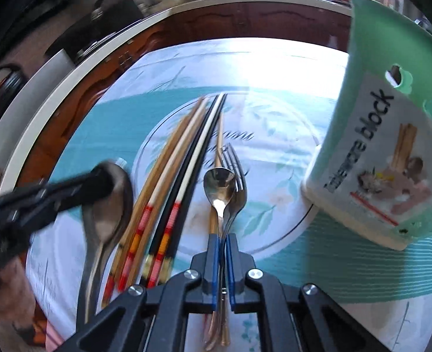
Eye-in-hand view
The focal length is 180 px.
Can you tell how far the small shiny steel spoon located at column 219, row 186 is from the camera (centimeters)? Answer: 13.4 centimeters
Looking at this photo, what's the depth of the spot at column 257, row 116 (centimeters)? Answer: 18.6 centimeters
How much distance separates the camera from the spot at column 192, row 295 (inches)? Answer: 2.5 inches
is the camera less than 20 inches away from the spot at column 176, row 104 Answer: yep
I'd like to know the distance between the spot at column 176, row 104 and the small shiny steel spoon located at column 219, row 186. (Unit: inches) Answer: 6.1 inches
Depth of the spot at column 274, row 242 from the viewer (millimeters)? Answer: 123 millimeters
